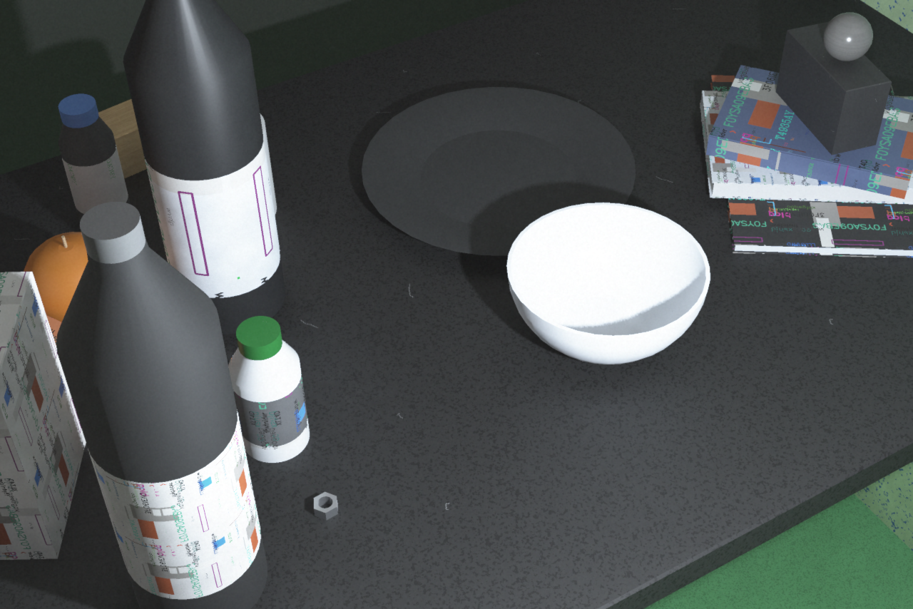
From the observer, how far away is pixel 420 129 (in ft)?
4.00

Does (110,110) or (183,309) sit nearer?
(183,309)

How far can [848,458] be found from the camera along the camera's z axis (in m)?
0.94

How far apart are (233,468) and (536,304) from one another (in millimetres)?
343

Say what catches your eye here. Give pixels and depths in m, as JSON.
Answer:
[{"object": "bottle", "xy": [89, 155], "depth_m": 1.088}, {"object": "box", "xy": [832, 91], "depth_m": 1.099}]

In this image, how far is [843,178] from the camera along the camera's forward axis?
1122 mm

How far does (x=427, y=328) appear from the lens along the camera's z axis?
1.05 m

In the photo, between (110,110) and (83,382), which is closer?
(83,382)

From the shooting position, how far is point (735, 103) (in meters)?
1.18

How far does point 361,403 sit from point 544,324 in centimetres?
15.1

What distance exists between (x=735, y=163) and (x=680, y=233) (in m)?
0.15

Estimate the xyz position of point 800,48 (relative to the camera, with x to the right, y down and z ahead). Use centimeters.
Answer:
(29.6, -22.0, 113.2)

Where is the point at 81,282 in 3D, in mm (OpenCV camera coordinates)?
(-195, -11, 687)

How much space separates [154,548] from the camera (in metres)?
0.79

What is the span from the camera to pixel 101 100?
1529mm

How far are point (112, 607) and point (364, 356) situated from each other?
0.27 m

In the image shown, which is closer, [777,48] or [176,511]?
[176,511]

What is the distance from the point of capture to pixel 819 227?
111.4 cm
